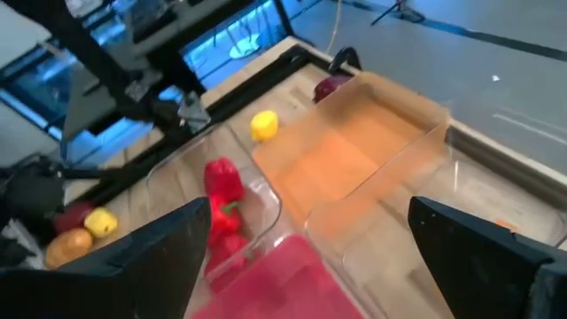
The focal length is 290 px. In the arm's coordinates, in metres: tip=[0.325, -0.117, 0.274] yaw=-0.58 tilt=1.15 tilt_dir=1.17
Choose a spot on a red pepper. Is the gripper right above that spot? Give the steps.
Red pepper: at (223, 182)
Spot straight below the gripper: below the image
Gap right in the image ~ -0.211 m
Gap up in the image ~ 0.232 m
Image right, in the arm's axes = (cos(yaw), sin(yaw)) = (cos(-0.58), sin(-0.58)) = (0.836, -0.548)
Image up, in the arm's axes = (-sin(yaw), cos(yaw)) = (0.548, 0.836)
Move = gap right * image right + gap up * image up = -0.211 * (0.836, -0.548) + 0.232 * (0.548, 0.836) = (-0.049, 0.310) m
Goal = tip + move = (0.325, -0.117) + (-0.049, 0.310) = (0.276, 0.193) m
Distance to move = sqrt((-0.049)**2 + 0.310**2) = 0.314 m
Lined up (within 0.02 m)? 0.314 >= 0.02, so no
